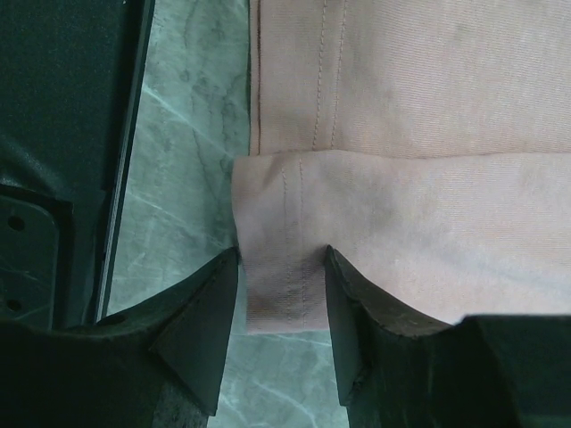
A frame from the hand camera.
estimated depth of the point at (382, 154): 13.4 centimeters.
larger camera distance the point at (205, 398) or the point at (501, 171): The point at (501, 171).
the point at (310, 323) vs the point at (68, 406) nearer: The point at (68, 406).
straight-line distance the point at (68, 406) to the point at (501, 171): 15.2 centimeters.
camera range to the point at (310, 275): 15.3 centimeters.
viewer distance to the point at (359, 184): 13.7 centimeters.
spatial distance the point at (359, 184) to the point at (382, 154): 1.4 centimeters.
